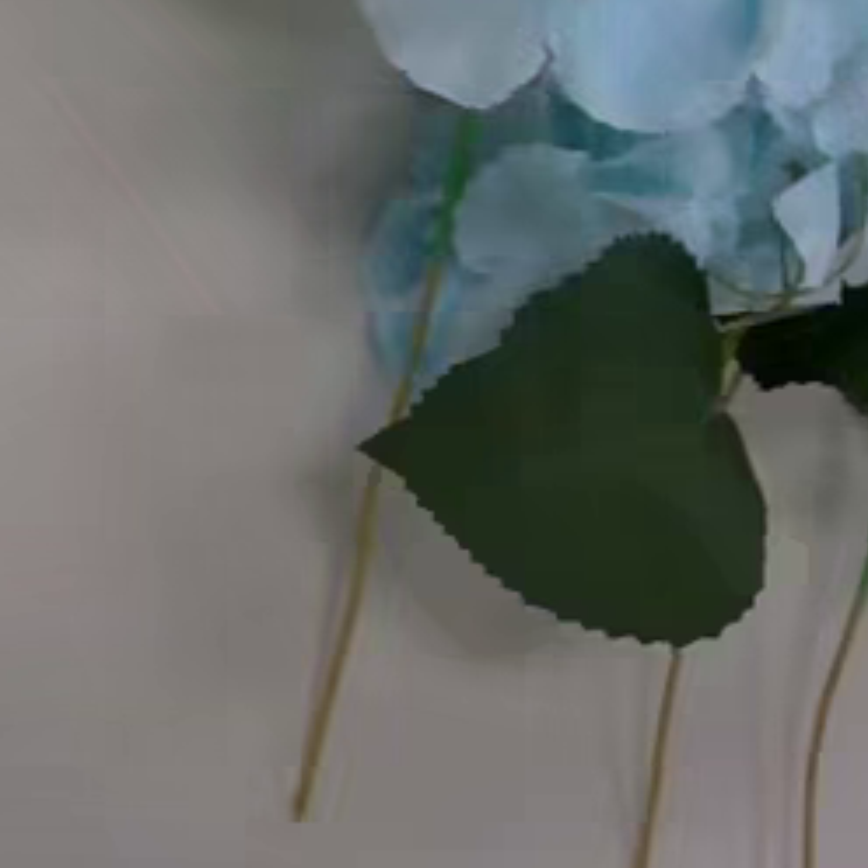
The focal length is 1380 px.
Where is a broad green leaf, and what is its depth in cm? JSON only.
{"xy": [603, 453], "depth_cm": 27.8}
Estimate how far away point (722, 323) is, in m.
0.335
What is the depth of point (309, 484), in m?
0.318
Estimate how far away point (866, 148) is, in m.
0.297
